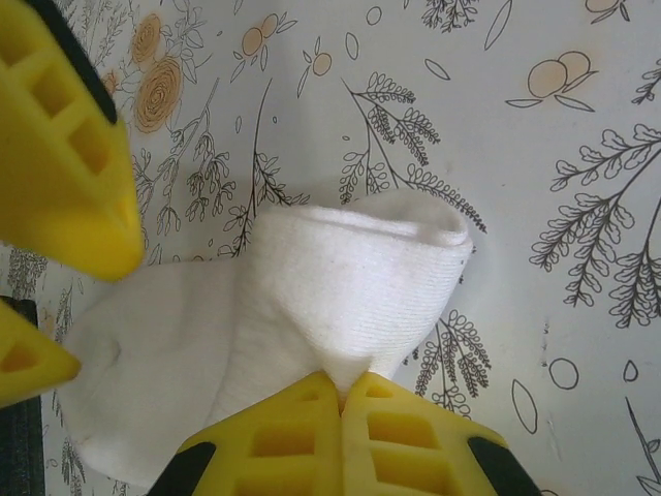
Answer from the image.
Q1. Camera stays still; the soft white sock near 152,345 moves. Right or left to be horizontally centred?
A. left
B. right
A1. B

Q2. Pick the soft white sock near 152,345 as your reference: is the floral-print table cover near 510,109 to the left or to the right in the frame?
A. right
B. left
A2. A

Q3. Would a robot that picked up the soft white sock near 152,345 and carried it to the floral-print table cover near 510,109 need to move it farther from the camera or closer to the camera?
A. closer
B. farther
A3. A

